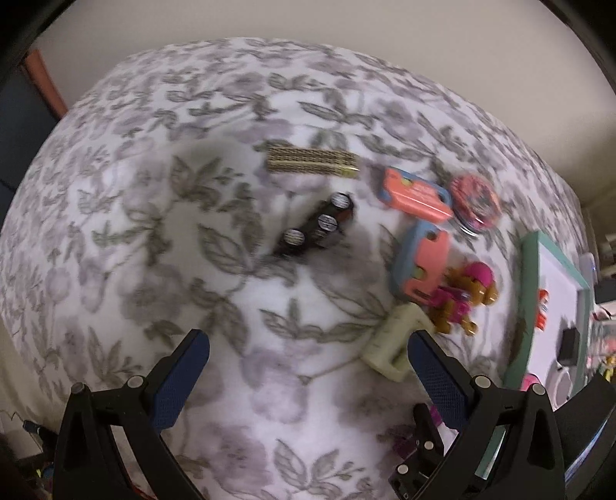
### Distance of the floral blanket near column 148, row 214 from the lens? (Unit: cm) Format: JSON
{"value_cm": 18.7}

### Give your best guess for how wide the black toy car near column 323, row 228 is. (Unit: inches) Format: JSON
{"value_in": 1.0}

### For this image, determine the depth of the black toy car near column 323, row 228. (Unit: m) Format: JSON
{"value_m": 0.164}

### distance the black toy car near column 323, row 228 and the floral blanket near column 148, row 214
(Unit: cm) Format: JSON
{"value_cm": 16.7}

